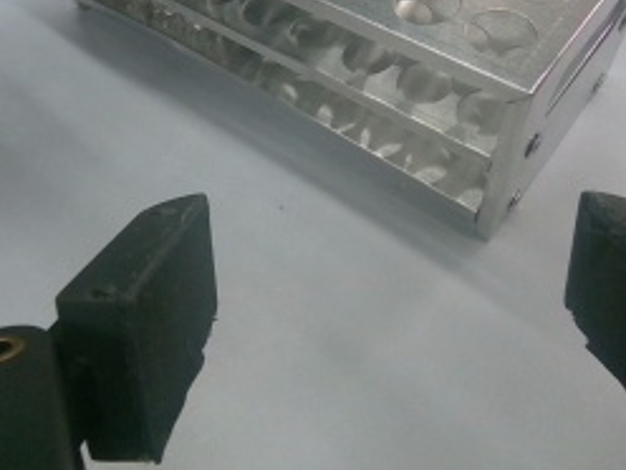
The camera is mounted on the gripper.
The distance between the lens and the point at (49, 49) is 278 millimetres.
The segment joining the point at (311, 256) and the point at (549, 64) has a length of 102 millimetres.
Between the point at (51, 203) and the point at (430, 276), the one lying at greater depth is the point at (51, 203).
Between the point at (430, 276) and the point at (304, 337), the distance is 48 millimetres.
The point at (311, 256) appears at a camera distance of 200 millimetres.
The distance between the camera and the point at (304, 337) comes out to 184 millimetres.
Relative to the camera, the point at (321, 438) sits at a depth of 167 millimetres.
